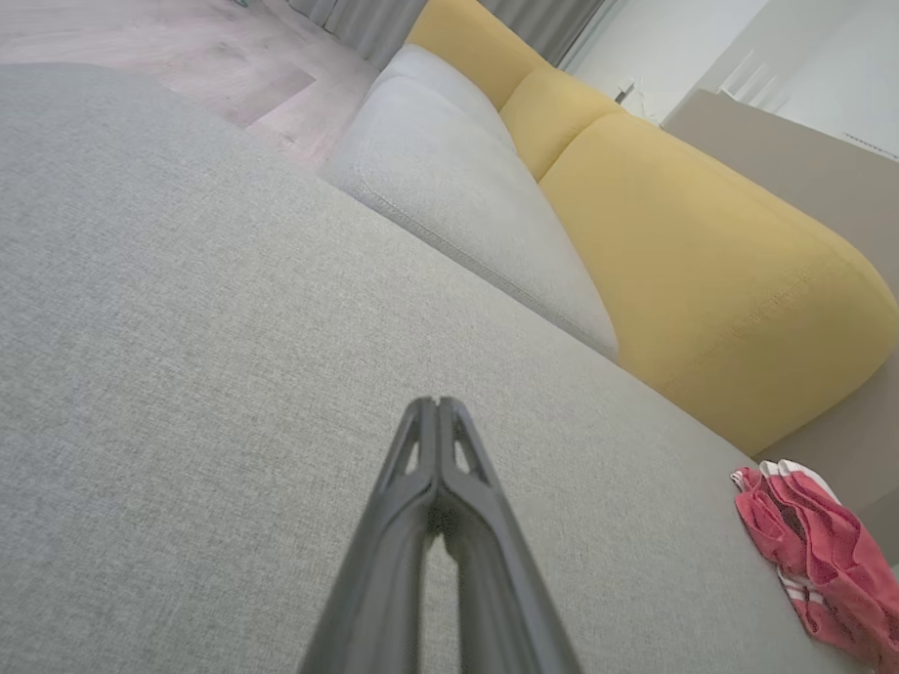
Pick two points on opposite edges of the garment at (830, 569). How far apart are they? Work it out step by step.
Real span ≈ 8.8 cm
Endpoints: (788, 594), (876, 542)
Span in pixels = √((876 - 788)² + (594 - 542)²) = 102 px
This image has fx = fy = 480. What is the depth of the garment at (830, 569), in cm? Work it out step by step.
Distance = focal length × real span / span in pixels = 480 × 8.8 / 102 = 41.4 cm
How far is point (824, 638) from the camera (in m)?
0.410
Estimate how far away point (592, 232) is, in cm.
119.1
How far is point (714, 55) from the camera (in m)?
1.655
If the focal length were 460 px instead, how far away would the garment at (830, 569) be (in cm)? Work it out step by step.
Distance = focal length × real span / span in pixels = 460 × 8.8 / 102 = 39.7 cm
